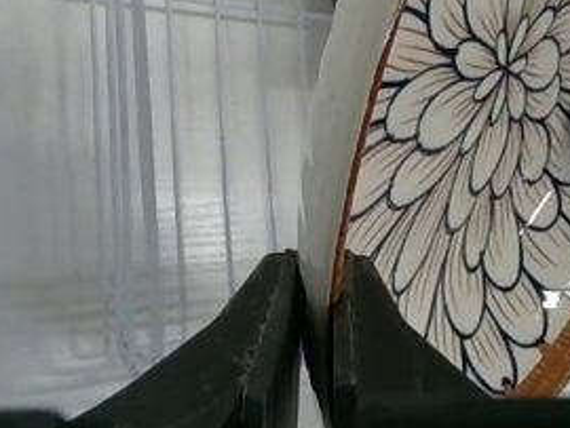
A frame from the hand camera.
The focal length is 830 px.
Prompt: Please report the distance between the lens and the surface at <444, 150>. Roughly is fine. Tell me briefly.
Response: Looking through the camera, the surface at <444, 150> is about 20 cm away.

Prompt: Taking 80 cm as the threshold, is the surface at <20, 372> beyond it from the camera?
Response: no

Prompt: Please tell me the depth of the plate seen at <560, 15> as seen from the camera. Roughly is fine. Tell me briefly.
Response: The distance from the camera to the plate seen at <560, 15> is 21 cm.

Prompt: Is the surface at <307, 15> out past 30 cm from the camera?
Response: yes

